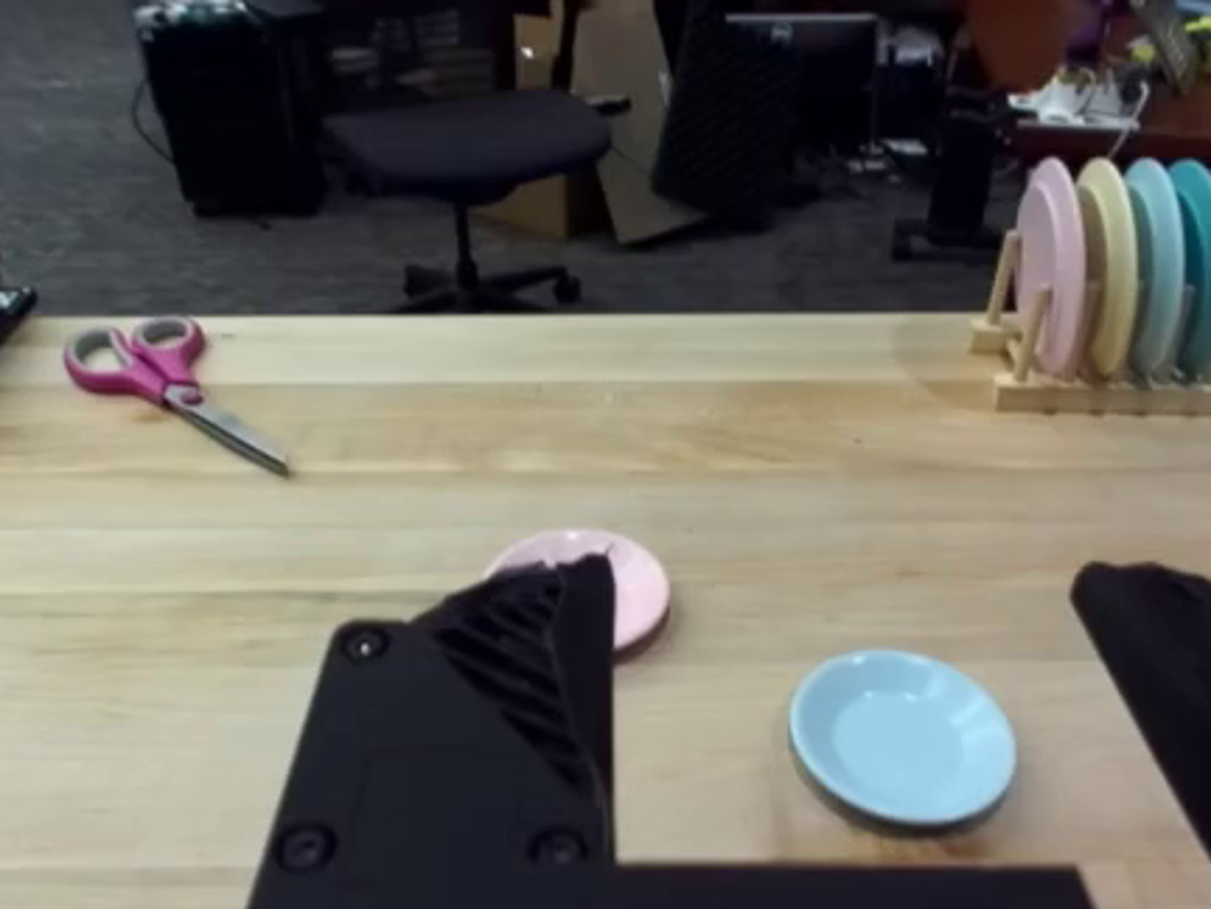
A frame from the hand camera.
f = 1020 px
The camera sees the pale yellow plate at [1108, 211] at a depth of 0.507 m.
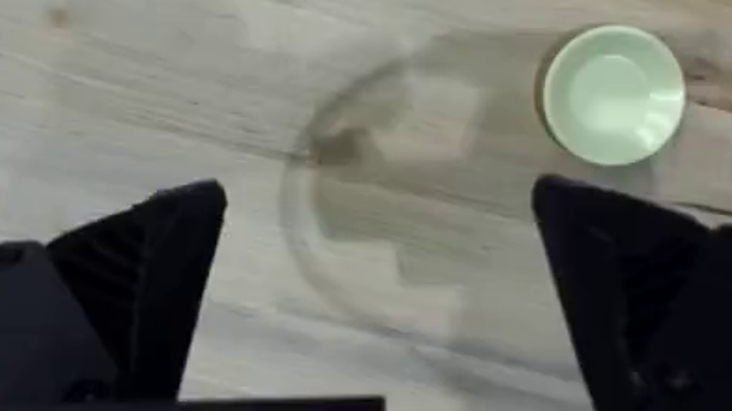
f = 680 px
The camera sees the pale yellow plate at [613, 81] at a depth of 0.390 m.
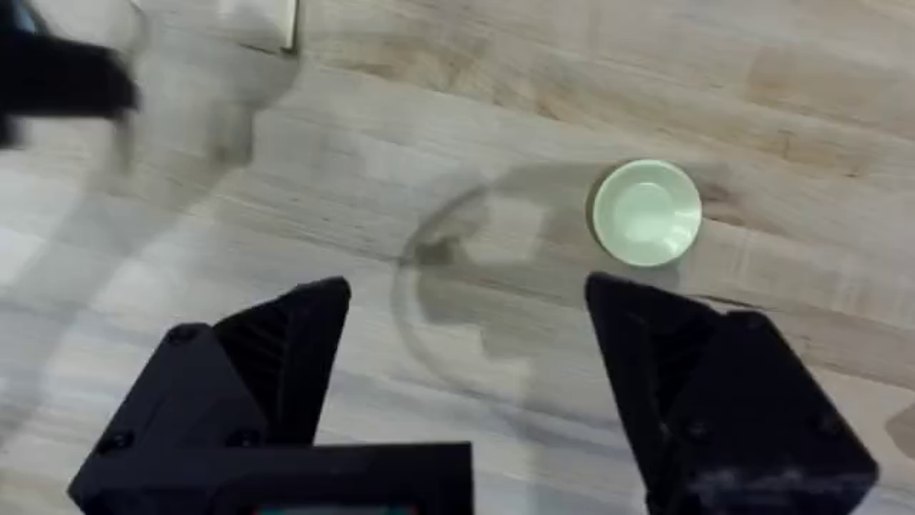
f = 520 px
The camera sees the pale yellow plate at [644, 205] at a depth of 0.391 m.
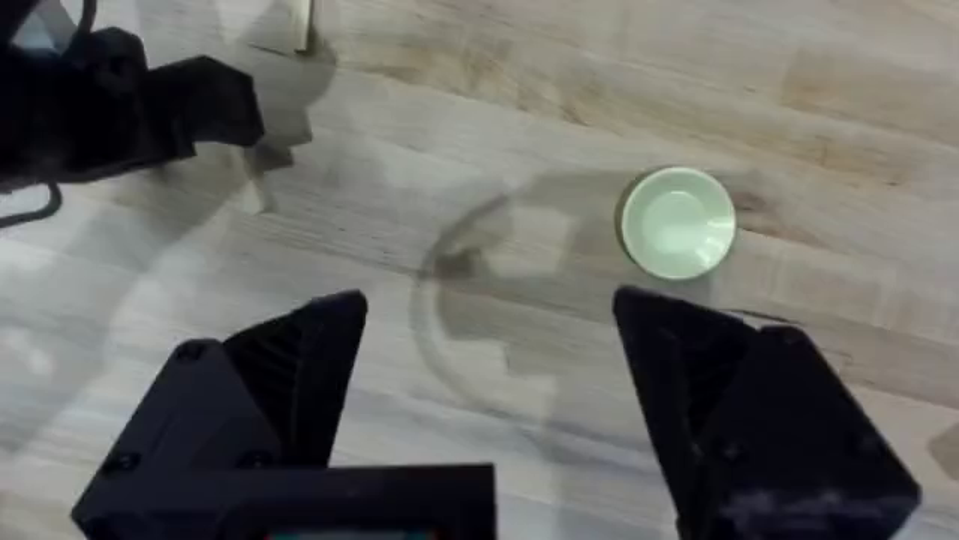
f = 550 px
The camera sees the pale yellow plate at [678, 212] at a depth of 0.391 m.
